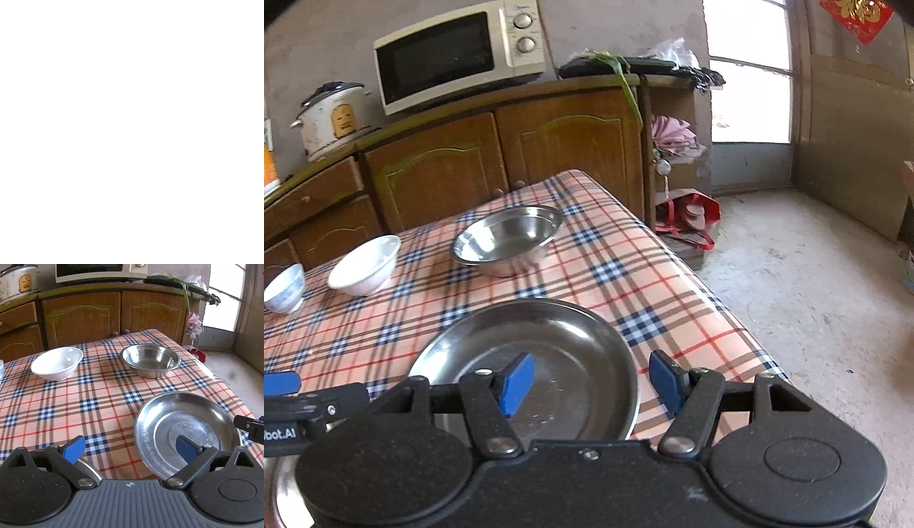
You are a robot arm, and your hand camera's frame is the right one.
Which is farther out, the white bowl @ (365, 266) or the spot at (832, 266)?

the spot at (832, 266)

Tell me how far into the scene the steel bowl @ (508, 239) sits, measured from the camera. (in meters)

0.461 m

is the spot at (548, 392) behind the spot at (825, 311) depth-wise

nope

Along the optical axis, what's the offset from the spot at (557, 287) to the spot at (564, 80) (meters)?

0.250 m

